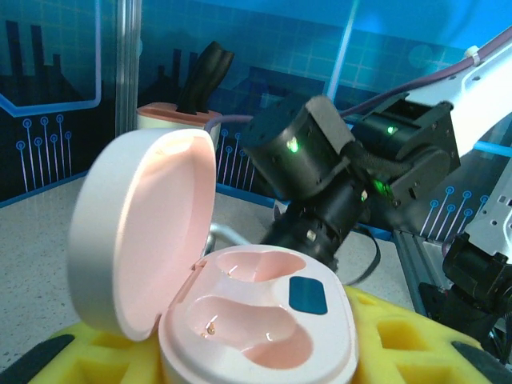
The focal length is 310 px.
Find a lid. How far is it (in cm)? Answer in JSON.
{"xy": [141, 220], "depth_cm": 6.6}
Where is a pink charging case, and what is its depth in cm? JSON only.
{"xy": [246, 314], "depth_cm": 6.3}
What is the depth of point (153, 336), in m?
0.06
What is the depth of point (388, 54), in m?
0.63
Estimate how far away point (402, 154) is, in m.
0.23
